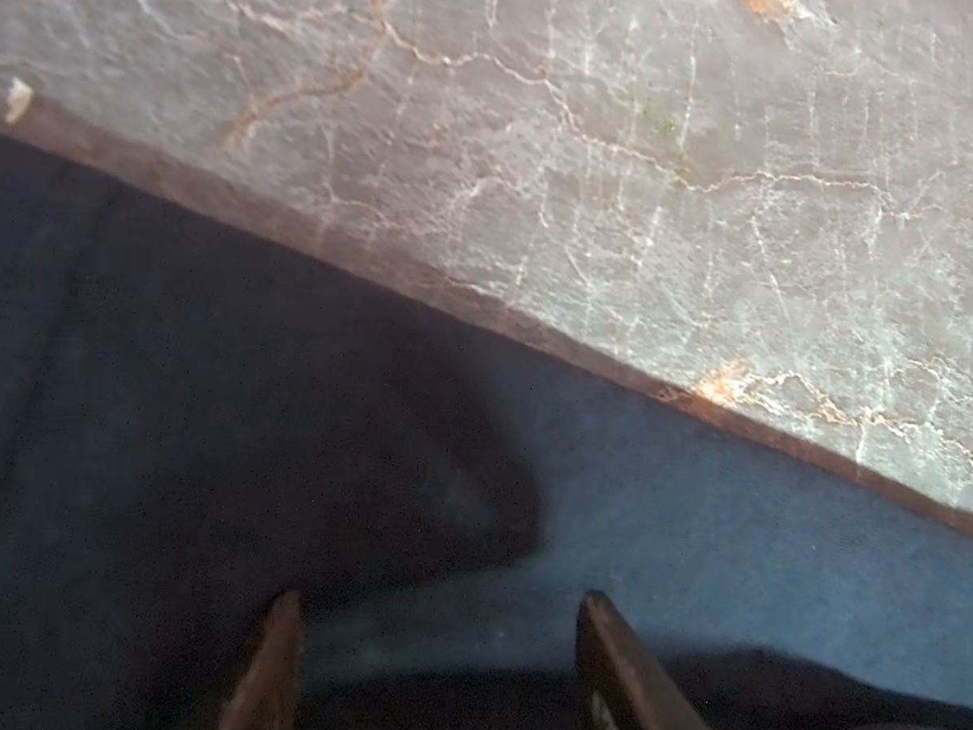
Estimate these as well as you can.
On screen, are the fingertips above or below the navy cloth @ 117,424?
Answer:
below
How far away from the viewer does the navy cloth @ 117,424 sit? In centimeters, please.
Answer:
8.9
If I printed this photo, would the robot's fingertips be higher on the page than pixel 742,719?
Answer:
yes
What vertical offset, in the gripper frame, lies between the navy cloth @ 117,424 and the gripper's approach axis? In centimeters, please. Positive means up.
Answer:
3.3
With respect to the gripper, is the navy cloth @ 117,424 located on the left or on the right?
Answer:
left
